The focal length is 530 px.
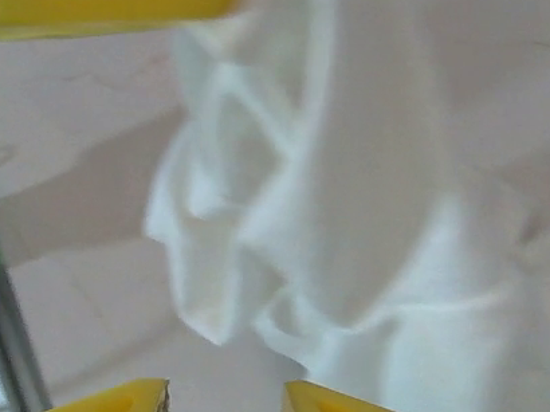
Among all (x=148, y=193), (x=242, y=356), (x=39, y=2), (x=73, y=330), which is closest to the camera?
(x=39, y=2)

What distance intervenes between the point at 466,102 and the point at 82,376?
1.033 ft

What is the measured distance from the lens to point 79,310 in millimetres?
359

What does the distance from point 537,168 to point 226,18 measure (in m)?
0.303

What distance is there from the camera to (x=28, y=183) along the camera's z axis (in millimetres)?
429

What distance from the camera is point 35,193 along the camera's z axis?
0.421 metres

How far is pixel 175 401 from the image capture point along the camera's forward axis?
0.314 meters

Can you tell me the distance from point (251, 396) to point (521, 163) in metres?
0.217

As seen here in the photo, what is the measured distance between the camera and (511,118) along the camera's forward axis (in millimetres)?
356

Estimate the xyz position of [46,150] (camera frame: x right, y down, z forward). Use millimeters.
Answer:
(-199, -48, 441)

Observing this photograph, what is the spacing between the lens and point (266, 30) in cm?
8.7

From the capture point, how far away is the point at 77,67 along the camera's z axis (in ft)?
1.584

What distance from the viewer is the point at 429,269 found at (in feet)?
0.406

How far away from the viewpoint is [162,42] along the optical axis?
1.536ft

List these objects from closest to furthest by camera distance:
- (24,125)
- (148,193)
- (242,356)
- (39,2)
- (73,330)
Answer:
(39,2)
(242,356)
(73,330)
(148,193)
(24,125)

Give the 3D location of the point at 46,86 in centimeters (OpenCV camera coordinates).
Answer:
(-21.7, -11.4, 48.2)

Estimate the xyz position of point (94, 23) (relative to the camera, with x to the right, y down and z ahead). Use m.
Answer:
(-0.026, -0.026, 0.073)

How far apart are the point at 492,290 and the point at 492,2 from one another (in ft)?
1.133

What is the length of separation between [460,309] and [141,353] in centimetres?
25.5

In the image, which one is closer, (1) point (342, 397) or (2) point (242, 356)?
(1) point (342, 397)

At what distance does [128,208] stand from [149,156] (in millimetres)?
47

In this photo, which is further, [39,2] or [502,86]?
[502,86]

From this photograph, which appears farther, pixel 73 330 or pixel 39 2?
pixel 73 330
